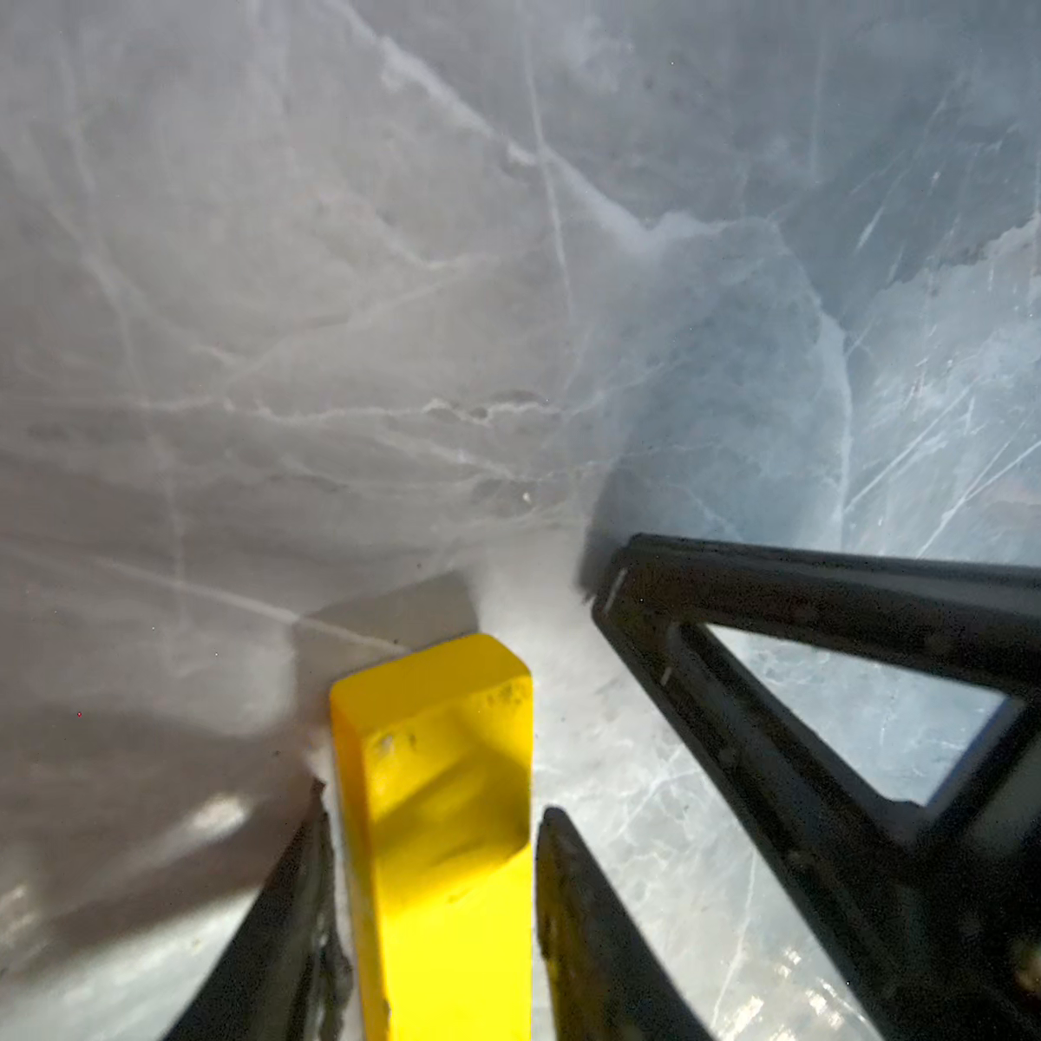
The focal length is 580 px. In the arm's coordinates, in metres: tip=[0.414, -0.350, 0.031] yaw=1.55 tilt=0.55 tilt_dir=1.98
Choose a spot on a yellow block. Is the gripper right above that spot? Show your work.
Yellow block: pixel (432, 717)
Where the gripper would land: (442, 842)
Error right in the image ≈ -0.005 m
Error up in the image ≈ 0.025 m
Image right, in the arm's axes = (cos(yaw), sin(yaw)) = (cos(1.55), sin(1.55)) = (0.021, 1.000)
Image up, in the arm's axes = (-sin(yaw), cos(yaw)) = (-1.000, 0.021)
Move = error right * image right + error up * image up = -0.005 * (0.021, 1.000) + 0.025 * (-1.000, 0.021) = (-0.025, -0.004) m
Target = tip + move = (0.414, -0.350) + (-0.025, -0.004) = (0.389, -0.354) m
Distance to move = sqrt((-0.025)^2 + (-0.004)^2) = 0.025 m
Lined up (within 0.02 m)? 0.025 >= 0.02, so no
